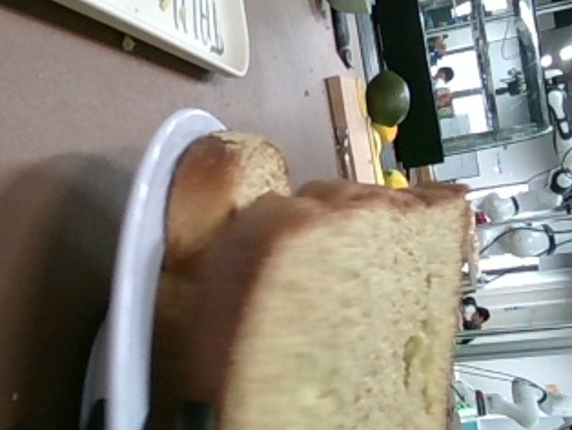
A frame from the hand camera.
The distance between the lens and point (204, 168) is 18.5cm.
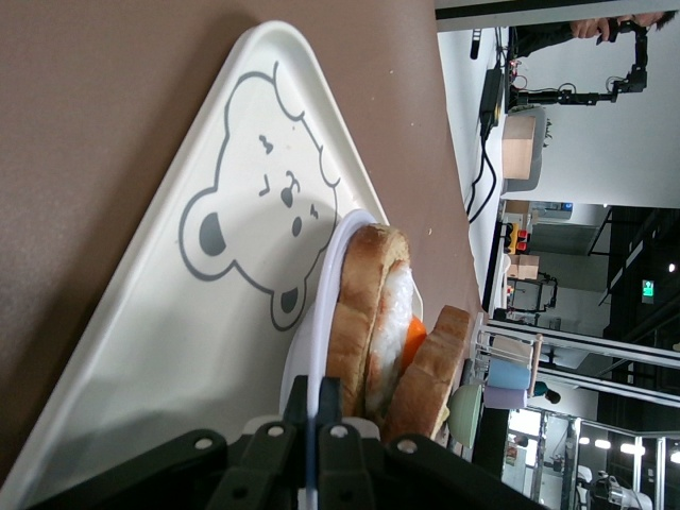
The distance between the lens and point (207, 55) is 14.9cm.
